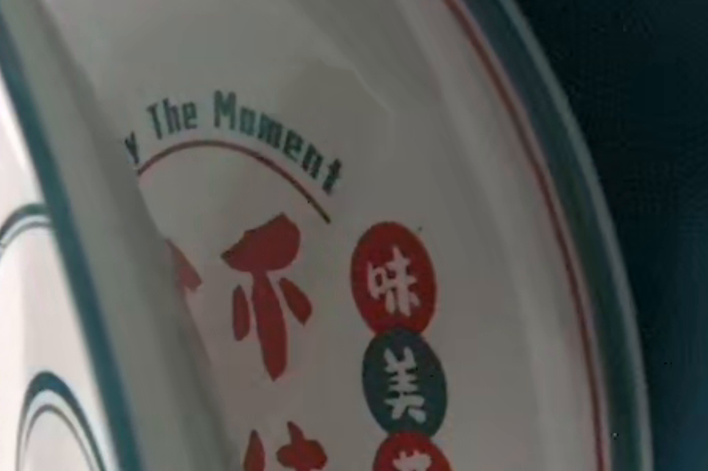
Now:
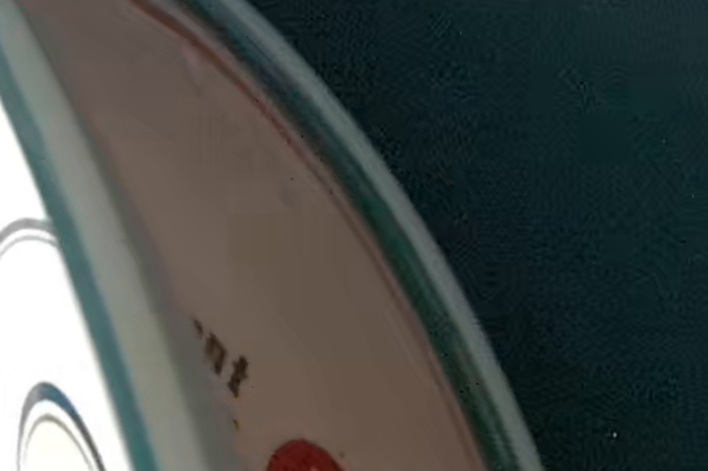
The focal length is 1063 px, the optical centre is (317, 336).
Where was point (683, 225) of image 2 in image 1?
[703, 20]
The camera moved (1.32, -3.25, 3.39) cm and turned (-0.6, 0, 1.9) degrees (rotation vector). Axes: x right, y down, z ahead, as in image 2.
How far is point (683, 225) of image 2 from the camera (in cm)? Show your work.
Match in image 1: (703, 20)
Lens distortion: small, but non-square pixels can throw off triangulation
Estimated depth ≈ 10.9 cm
